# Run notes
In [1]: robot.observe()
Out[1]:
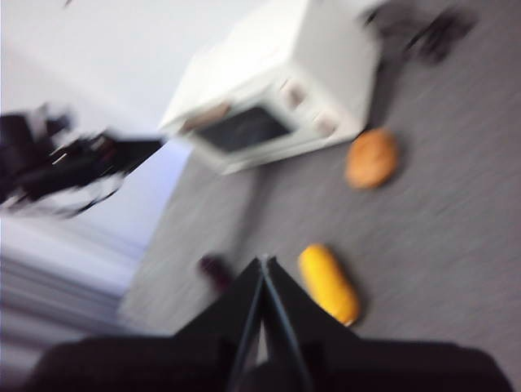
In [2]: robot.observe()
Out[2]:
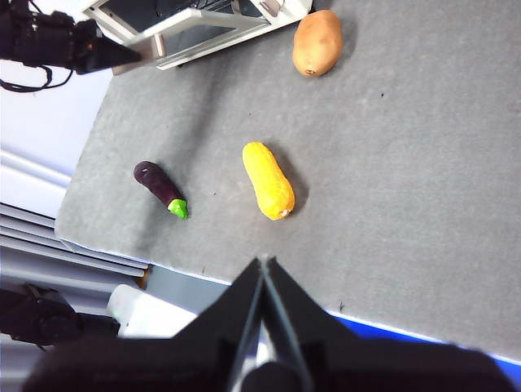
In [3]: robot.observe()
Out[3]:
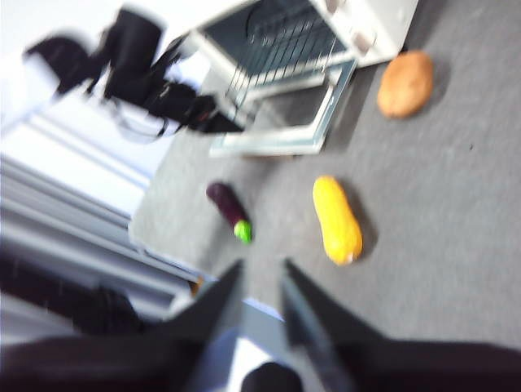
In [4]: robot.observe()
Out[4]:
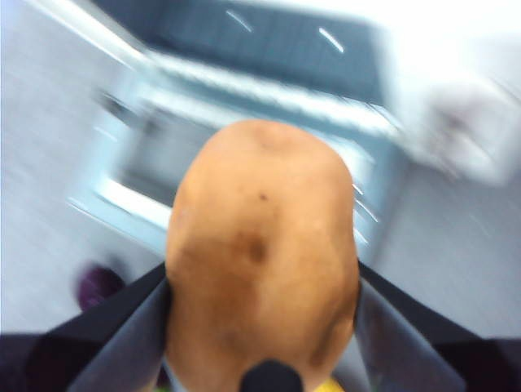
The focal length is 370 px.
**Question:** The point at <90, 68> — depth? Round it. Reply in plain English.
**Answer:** About 48 cm.

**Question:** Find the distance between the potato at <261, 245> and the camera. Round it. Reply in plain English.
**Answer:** It's 9 cm away.

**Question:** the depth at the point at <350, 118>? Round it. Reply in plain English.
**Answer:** Its depth is about 30 cm.

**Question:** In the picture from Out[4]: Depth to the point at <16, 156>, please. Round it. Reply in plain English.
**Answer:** I'd estimate 50 cm.

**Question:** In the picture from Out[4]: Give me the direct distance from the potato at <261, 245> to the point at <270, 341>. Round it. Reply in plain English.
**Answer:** They're about 2 cm apart.

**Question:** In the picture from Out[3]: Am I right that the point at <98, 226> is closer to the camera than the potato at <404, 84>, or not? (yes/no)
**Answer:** no

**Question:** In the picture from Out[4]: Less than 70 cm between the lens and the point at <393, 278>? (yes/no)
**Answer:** yes

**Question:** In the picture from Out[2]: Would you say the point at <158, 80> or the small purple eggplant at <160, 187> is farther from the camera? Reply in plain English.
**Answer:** The more distant is the point at <158, 80>.

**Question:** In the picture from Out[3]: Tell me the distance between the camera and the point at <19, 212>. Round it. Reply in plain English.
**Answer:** The camera is 141 cm from the point at <19, 212>.

